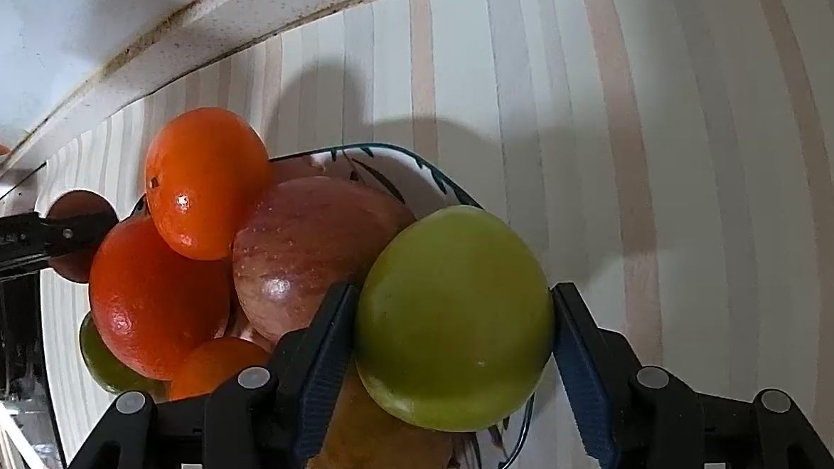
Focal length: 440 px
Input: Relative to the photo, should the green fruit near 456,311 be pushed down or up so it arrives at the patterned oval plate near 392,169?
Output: Up.
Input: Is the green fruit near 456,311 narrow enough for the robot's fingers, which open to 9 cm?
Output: Yes.
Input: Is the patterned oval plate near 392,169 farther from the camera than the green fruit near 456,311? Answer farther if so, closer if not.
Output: Farther.
